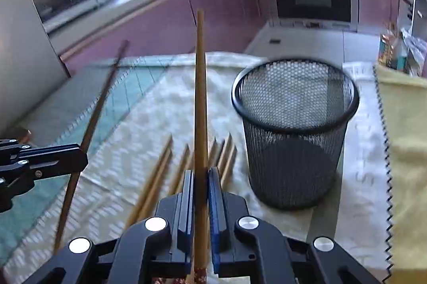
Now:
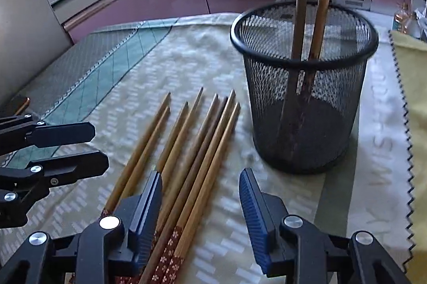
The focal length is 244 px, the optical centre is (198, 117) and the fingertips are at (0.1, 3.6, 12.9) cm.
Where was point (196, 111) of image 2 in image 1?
[196, 153]
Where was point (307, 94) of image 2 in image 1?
[296, 138]
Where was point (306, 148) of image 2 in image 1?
[295, 188]
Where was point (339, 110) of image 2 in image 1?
[325, 150]
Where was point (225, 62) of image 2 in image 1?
[221, 104]
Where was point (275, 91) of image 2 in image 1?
[268, 137]
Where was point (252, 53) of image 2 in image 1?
[251, 119]
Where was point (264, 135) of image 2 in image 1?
[259, 176]
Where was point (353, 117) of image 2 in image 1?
[338, 156]
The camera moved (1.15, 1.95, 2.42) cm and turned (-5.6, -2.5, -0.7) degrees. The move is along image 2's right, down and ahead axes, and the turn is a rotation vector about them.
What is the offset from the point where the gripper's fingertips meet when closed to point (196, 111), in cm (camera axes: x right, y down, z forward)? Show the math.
In image 1: (196, 153)
Lens distortion: small
Corrected for the turn = (196, 153) rotated by (5.6, 2.5, 0.7) degrees = (206, 129)
Parallax in y = 129 - 111 = 18 px
Pixels from centre = 129 - 117 = 12 px
Depth = (focal length × move down - pixels from centre × move ahead) / parallax = (244 × 1.95 - 12 × 2.42) / 18 = (475.8 - 29.04) / 18 = 446.76 / 18 = 24.8 cm
Right of the camera = (x - centre x) × depth / focal length = (196 - 198) × 24.8 / 244 = -0.2 cm
Down from the camera = (y - centre y) × depth / focal length = (111 - 117) × 24.8 / 244 = -0.6 cm
From the fingertips = (right, down, depth) - fingertips = (-0.2, -0.6, 24.8) - (0.1, 3.6, 12.9) = (-0.3, -4.2, 11.9) cm
Between the fingers? no
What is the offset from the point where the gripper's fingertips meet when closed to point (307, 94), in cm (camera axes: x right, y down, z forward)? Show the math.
In image 1: (296, 138)
Lens distortion: too large to triangulate
Depth ≈ 11.5 cm
Right of the camera ≈ 5.5 cm
Down from the camera ≈ -1.2 cm
From the fingertips = (right, down, depth) - fingertips = (5.5, -1.2, 11.5) - (0.1, 3.6, 12.9) = (5.4, -4.8, -1.4) cm
Between the fingers? no
